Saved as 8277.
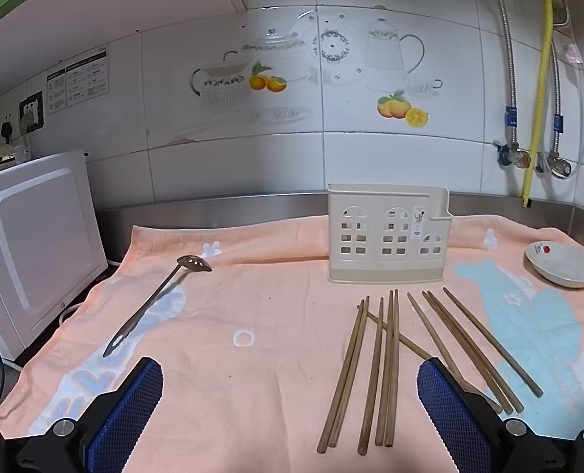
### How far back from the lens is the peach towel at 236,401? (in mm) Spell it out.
two hundred fifty-nine millimetres

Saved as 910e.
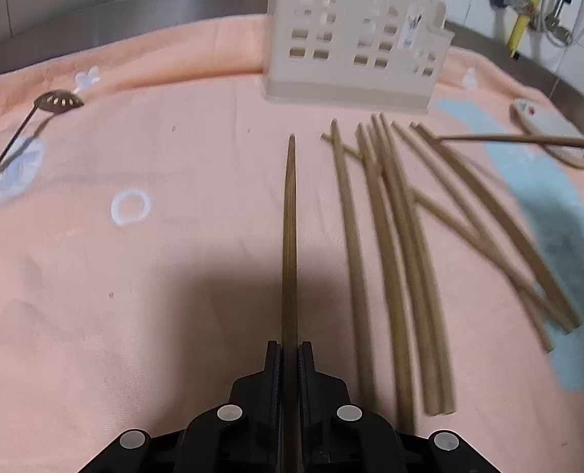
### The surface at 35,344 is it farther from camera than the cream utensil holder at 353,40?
no

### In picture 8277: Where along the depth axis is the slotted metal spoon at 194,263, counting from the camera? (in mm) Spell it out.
five hundred seven millimetres

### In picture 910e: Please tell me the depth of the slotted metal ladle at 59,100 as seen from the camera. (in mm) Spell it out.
two hundred forty-one millimetres

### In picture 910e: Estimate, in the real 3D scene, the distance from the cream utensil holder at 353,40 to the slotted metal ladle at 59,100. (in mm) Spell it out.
three hundred millimetres

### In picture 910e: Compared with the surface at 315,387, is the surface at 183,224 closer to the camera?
no

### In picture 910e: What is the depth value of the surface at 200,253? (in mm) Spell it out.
one hundred fifty-eight millimetres

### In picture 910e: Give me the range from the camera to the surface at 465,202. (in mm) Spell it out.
two hundred sixteen millimetres

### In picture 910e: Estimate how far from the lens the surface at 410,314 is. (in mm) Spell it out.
one hundred forty-seven millimetres

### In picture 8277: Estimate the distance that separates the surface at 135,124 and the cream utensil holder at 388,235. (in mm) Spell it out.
four hundred ninety-seven millimetres

